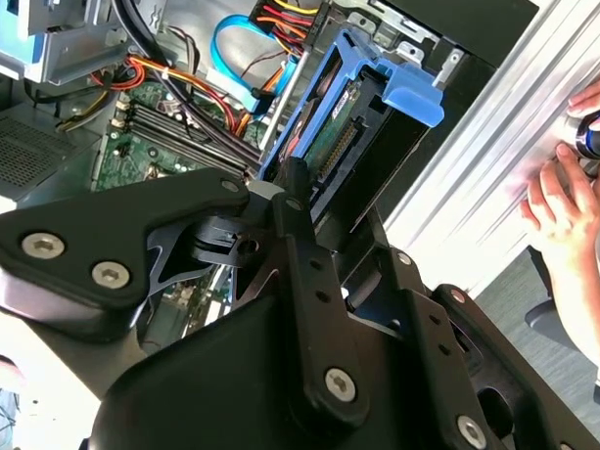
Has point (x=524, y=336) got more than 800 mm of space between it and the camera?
yes
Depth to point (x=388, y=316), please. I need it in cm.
around 10.6 cm
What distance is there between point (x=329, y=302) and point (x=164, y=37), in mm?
around 376 mm
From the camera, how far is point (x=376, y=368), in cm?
around 8.0 cm
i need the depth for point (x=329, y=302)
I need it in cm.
around 8.2 cm
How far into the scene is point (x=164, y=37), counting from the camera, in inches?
around 14.6 in
